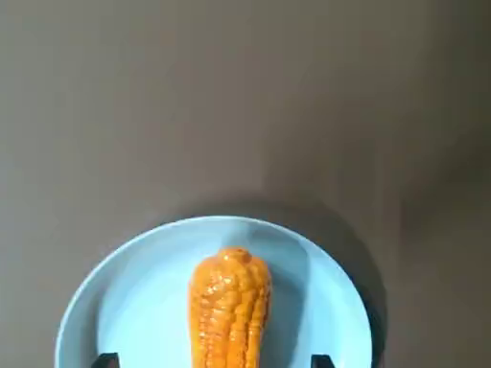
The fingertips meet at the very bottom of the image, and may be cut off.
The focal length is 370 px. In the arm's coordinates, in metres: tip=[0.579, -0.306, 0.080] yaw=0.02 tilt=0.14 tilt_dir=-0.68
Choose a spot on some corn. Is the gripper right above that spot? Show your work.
Corn: pixel (230, 325)
Where the gripper would land: (214, 324)
Offset right in the image ≈ 0.009 m
Offset up in the image ≈ 0.000 m
Image right, in the arm's axes = (cos(yaw), sin(yaw)) = (cos(0.02), sin(0.02)) = (1.000, 0.020)
Image up, in the arm's axes = (-sin(yaw), cos(yaw)) = (-0.020, 1.000)
Move = offset right × image right + offset up × image up = 0.009 × (1.000, 0.020) + 0.000 × (-0.020, 1.000) = (0.009, 0.000) m
New position = tip + move = (0.579, -0.306) + (0.009, 0.000) = (0.588, -0.306) m
Length of the move = √(0.009² + 0.000²) = 0.009 m
Lined up (within 0.02 m)? 0.009 < 0.02, so yes
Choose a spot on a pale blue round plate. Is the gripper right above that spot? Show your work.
Pale blue round plate: pixel (324, 307)
Where the gripper would land: (214, 324)
Offset right in the image ≈ 0.069 m
Offset up in the image ≈ -0.007 m, after correcting for the viewing angle (in raw pixels, the point is above the landing spot)
Image right, in the arm's axes = (cos(yaw), sin(yaw)) = (cos(0.02), sin(0.02)) = (1.000, 0.020)
Image up, in the arm's axes = (-sin(yaw), cos(yaw)) = (-0.020, 1.000)
Move = offset right × image right + offset up × image up = 0.069 × (1.000, 0.020) + (-0.007) × (-0.020, 1.000) = (0.069, -0.006) m
New position = tip + move = (0.579, -0.306) + (0.069, -0.006) = (0.648, -0.312) m
Length of the move = √(0.069² + (-0.006)²) = 0.069 m
Lined up (within 0.02 m)? 0.069 ≥ 0.02, so no
